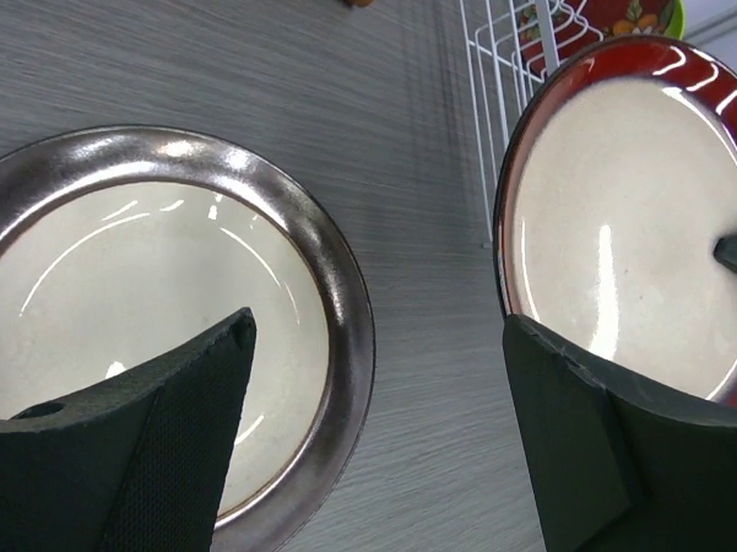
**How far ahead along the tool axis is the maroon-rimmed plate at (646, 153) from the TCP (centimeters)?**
Approximately 11.1 cm

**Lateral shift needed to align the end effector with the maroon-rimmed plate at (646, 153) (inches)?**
5.1 in right

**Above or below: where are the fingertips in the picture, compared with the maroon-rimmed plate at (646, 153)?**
Below

